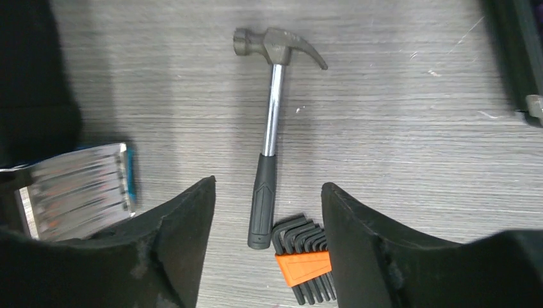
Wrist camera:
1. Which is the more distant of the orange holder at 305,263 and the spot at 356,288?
The orange holder at 305,263 is further.
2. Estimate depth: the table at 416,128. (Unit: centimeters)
The depth is 19.8 cm.
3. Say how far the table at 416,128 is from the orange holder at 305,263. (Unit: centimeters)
Just about 13.5 cm.
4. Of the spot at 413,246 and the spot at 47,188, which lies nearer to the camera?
The spot at 413,246 is nearer the lens.
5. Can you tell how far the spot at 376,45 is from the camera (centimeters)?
Around 18.8 cm.
